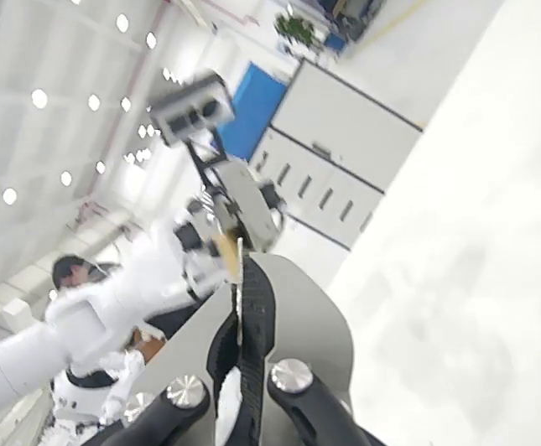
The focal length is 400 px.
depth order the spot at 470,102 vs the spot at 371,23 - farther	the spot at 371,23
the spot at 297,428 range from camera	0.08 metres
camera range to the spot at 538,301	0.29 metres
